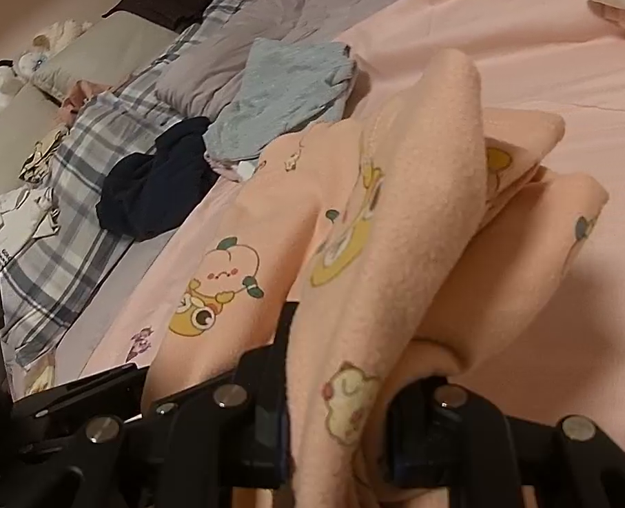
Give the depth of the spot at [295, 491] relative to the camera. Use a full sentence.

The z-distance from the camera to the spot at [295, 491] is 2.8 in.

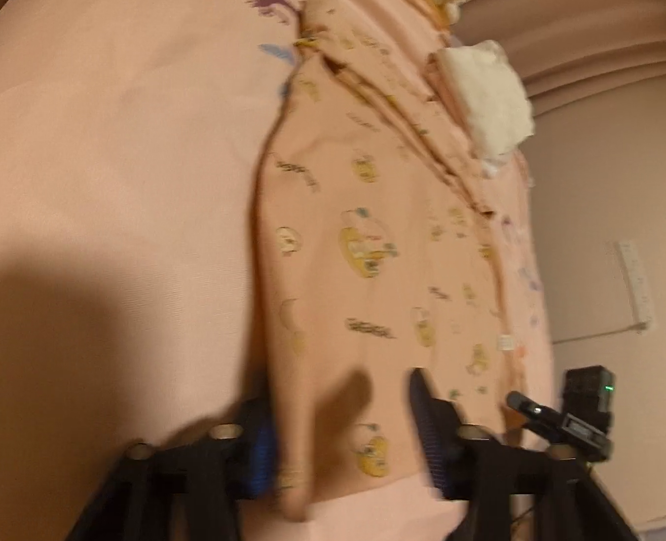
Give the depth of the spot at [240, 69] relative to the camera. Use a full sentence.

The z-distance from the camera to the spot at [240, 69] is 5.5 in.

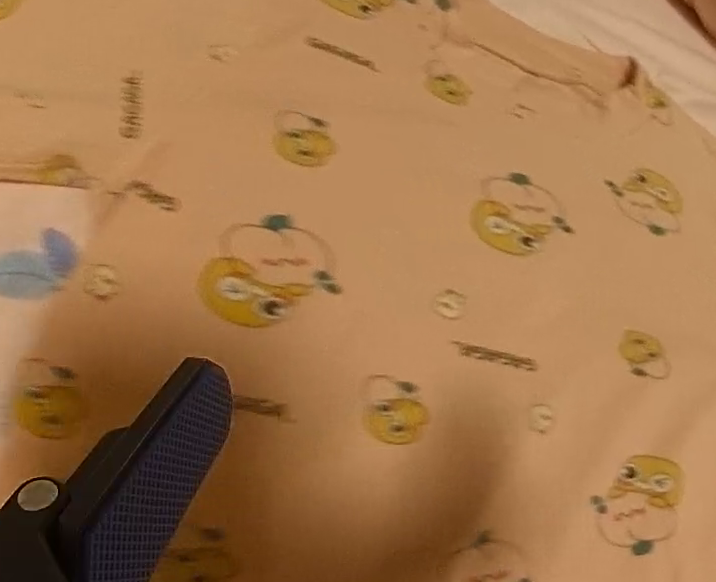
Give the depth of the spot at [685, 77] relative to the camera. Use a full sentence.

The z-distance from the camera to the spot at [685, 77] is 13.4 in.

